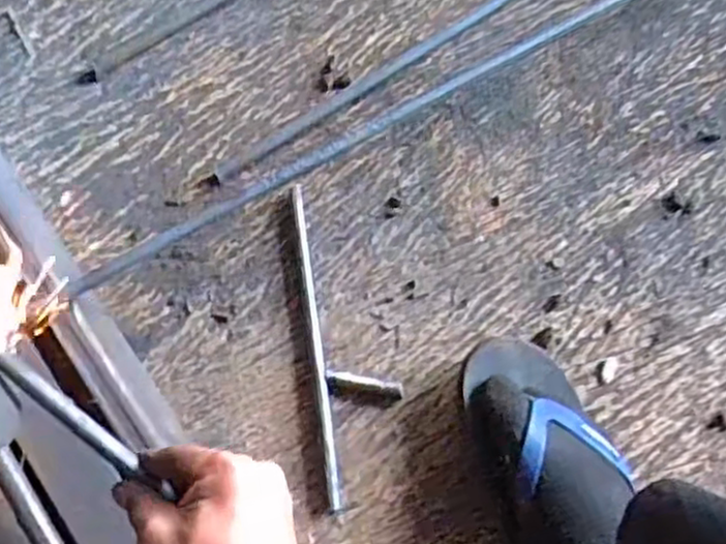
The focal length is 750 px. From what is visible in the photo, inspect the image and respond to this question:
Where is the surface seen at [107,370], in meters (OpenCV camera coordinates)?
(-0.190, 0.073, 0.554)

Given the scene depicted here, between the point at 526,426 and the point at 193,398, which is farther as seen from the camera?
the point at 193,398

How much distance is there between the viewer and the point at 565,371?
24.54 inches

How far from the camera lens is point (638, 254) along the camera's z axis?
0.650m

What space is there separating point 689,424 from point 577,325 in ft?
0.390

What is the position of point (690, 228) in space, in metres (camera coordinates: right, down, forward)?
(0.289, -0.039, 0.661)

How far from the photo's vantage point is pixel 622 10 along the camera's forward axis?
2.334 ft

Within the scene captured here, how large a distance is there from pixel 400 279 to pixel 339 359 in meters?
0.087

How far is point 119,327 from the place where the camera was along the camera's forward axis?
24.92 inches

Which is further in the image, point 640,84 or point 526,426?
point 640,84

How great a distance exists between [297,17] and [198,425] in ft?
1.295

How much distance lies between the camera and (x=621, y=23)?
712mm

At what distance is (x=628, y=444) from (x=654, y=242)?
0.177 meters

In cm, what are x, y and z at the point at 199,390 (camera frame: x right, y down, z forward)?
(-13.6, 9.8, 61.9)

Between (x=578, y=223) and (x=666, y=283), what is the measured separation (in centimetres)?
9.0

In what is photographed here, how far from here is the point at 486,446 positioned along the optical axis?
571 mm

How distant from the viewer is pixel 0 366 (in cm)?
42.0

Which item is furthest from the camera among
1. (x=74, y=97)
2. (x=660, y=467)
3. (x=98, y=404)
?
(x=74, y=97)

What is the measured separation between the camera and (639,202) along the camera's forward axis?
0.665 meters

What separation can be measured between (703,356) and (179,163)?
19.14 inches

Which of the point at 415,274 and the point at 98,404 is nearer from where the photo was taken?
the point at 98,404

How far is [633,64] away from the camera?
704 millimetres

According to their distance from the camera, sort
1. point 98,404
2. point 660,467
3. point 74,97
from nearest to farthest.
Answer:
1. point 98,404
2. point 660,467
3. point 74,97
